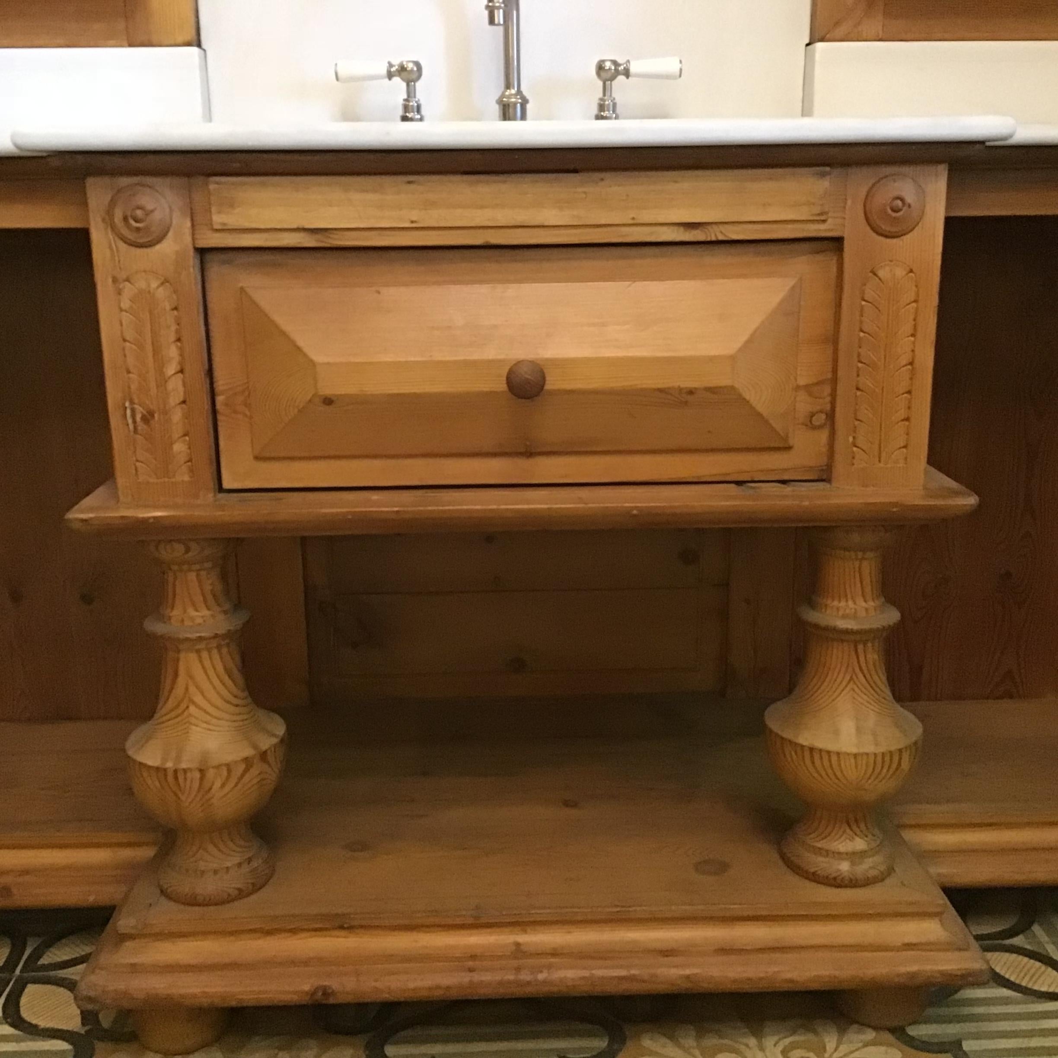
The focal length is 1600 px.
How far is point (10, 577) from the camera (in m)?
2.017
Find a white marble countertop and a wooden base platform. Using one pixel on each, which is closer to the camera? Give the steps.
White marble countertop: pixel (507, 131), depth ≈ 134.2 cm
Wooden base platform: pixel (529, 881), depth ≈ 158.9 cm
Depths: 134.2 < 158.9
Closer: white marble countertop
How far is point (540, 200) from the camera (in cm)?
140.0
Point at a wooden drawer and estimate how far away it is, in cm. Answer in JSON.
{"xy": [501, 309], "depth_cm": 141.6}
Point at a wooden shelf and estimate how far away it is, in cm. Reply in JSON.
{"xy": [517, 506], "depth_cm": 142.0}
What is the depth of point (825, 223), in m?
1.407
